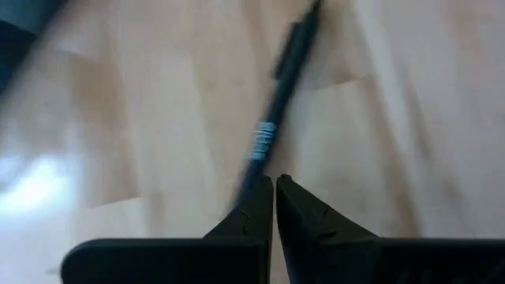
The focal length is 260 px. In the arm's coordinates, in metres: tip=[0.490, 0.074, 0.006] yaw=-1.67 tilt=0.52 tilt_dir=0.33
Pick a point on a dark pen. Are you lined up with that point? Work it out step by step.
Dark pen: at (304, 30)
Spot straight below the gripper: (281, 187)
Offset right in the picture ≈ 0.012 m
Offset up in the picture ≈ 0.074 m
Picture right, in the arm's axes = (cos(yaw), sin(yaw)) = (cos(-1.67), sin(-1.67)) = (-0.099, -0.995)
Picture up, in the arm's axes = (-sin(yaw), cos(yaw)) = (0.995, -0.099)
Move = offset right × picture right + offset up × picture up = 0.012 × (-0.099, -0.995) + 0.074 × (0.995, -0.099) = (0.072, -0.019) m
Target = tip + move = (0.490, 0.074) + (0.072, -0.019) = (0.562, 0.055) m
Length of the move = √(0.072² + (-0.019)²) = 0.074 m
Lined up (within 0.02 m)? 0.074 ≥ 0.02, so no
